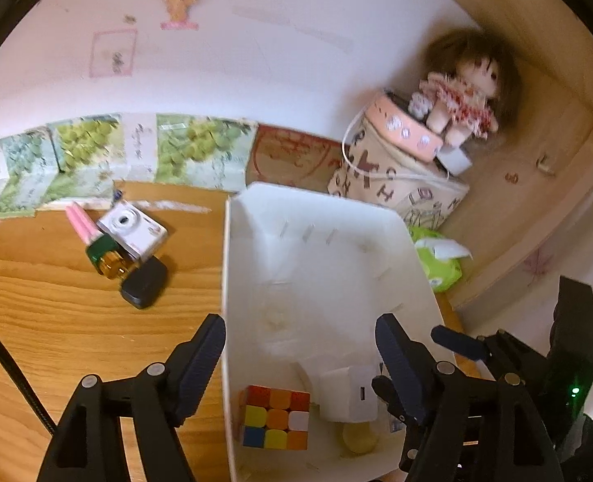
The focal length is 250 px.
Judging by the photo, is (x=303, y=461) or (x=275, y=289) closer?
(x=303, y=461)

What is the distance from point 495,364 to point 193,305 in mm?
303

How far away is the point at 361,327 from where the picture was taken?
31.5 centimetres

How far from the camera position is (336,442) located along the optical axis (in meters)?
0.203

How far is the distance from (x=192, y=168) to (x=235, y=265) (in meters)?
0.199

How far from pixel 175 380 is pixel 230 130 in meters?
0.361

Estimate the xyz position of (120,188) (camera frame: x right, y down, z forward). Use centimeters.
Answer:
(-27.6, -8.6, 32.0)

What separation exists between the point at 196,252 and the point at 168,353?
0.437ft

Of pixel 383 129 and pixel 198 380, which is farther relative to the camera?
pixel 383 129

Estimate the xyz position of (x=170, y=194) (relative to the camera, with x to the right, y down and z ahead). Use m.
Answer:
(-0.192, -0.073, 0.348)

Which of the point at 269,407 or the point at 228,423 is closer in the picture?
the point at 228,423

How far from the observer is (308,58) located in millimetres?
287

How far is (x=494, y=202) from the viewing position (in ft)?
1.062

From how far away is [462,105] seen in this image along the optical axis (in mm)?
261

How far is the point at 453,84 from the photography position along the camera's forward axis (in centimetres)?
26.5

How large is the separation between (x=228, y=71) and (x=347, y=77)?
176 millimetres

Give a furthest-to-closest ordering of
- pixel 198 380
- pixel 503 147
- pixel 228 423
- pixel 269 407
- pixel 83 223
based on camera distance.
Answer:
pixel 503 147 → pixel 83 223 → pixel 269 407 → pixel 228 423 → pixel 198 380

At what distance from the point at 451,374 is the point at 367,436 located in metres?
0.215

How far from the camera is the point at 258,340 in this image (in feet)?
0.850

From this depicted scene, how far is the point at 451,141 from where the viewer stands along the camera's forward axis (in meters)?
0.301

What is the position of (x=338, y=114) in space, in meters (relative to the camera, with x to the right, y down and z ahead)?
(0.067, -0.207, 0.372)

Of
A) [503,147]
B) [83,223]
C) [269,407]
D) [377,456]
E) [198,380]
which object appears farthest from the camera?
[503,147]

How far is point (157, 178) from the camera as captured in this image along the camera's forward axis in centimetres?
35.7
